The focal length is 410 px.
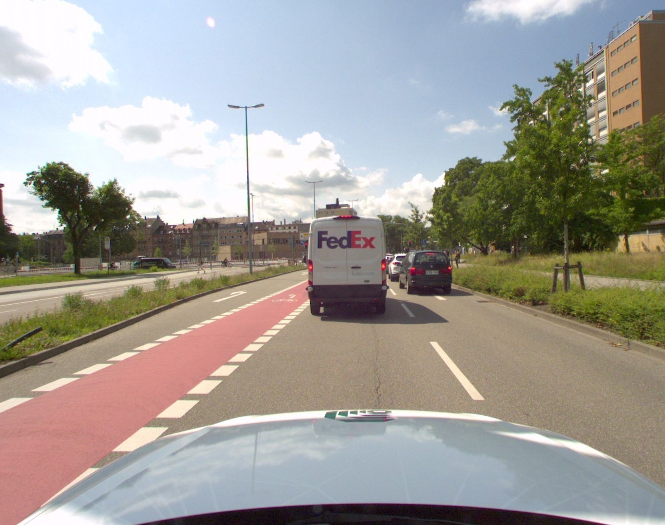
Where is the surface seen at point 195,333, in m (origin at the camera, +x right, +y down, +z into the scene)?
(-2.76, 1.42, 8.52)

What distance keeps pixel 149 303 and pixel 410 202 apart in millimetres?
30212

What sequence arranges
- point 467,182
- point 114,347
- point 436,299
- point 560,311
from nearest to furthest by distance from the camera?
point 114,347, point 560,311, point 436,299, point 467,182

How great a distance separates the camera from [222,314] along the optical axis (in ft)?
37.0

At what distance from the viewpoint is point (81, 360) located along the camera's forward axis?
252 inches

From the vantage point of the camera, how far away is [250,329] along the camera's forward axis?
8.82 metres

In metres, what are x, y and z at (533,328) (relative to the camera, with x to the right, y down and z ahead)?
(4.12, 1.32, 8.24)

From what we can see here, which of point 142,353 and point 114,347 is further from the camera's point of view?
point 114,347

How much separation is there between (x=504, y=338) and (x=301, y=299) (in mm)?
8827

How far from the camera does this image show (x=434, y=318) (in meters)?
9.84

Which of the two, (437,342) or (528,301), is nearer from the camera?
(437,342)

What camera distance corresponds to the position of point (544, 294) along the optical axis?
10979 mm

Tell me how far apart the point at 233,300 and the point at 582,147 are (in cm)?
1164

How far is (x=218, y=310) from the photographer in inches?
473

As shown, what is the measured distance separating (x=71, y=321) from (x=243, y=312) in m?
3.94

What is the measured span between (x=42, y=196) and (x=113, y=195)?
564 centimetres

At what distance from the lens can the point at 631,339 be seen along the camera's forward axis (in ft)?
20.8

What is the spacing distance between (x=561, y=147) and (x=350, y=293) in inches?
245

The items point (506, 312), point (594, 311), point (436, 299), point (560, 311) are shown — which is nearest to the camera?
point (594, 311)

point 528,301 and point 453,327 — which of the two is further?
point 528,301

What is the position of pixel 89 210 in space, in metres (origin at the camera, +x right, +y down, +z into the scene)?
(-23.40, -4.99, 40.82)

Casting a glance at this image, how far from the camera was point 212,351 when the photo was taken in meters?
6.88

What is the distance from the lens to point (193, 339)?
26.1ft
